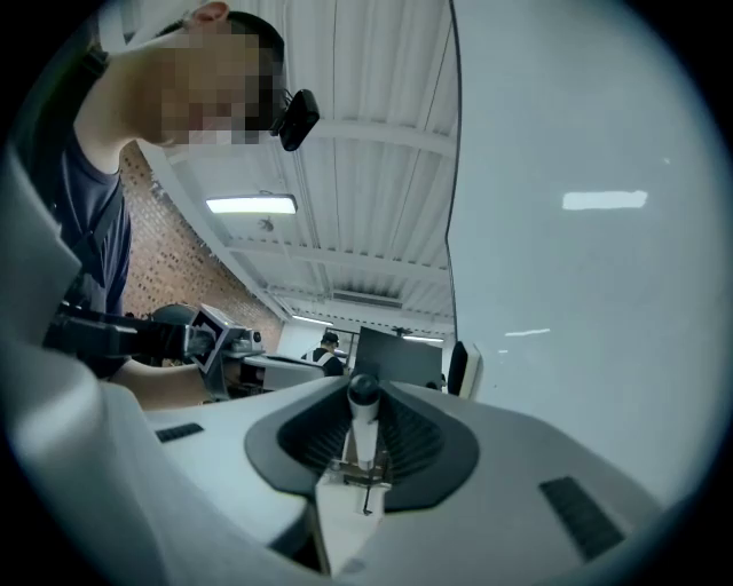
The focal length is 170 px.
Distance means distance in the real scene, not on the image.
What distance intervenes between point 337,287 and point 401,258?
173.6 centimetres

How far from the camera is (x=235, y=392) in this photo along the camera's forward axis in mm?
174

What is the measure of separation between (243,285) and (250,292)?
31.0cm

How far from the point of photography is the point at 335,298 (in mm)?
3391

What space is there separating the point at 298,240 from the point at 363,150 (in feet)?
5.543

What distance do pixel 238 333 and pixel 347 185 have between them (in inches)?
73.66

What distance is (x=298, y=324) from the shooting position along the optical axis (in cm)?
475.7

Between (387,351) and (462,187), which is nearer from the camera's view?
(462,187)

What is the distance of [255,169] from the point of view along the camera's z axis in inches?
59.72

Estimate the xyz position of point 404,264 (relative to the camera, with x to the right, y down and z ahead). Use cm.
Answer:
(63.0, -42.0, 263.8)

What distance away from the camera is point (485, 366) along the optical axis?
0.215m

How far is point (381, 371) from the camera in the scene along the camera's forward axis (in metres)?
1.609

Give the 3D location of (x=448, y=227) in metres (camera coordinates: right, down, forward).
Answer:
(0.277, -0.214, 0.520)

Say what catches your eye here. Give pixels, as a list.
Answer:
- marker (362,424)

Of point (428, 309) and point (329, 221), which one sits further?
point (428, 309)

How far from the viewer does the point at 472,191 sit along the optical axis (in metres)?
0.269

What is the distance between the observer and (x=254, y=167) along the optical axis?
149.0cm

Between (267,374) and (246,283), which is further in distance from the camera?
(246,283)
